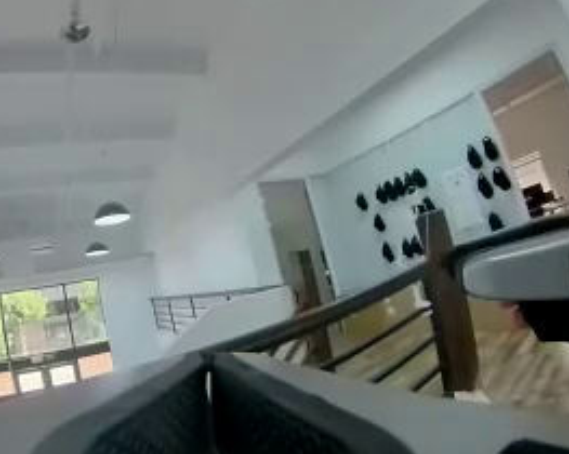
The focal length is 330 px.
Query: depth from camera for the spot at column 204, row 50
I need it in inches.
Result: 130.8 in or so.
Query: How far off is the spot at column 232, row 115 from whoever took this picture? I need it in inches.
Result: About 134.4 in.
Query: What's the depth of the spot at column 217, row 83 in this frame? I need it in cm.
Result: Somewhere near 348.0 cm.
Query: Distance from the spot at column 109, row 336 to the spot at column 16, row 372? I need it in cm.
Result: Around 224.3 cm.
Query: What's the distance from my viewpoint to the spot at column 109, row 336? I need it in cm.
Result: It's roughly 600.6 cm from the lens.
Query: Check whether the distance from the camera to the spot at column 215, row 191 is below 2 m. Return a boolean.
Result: False
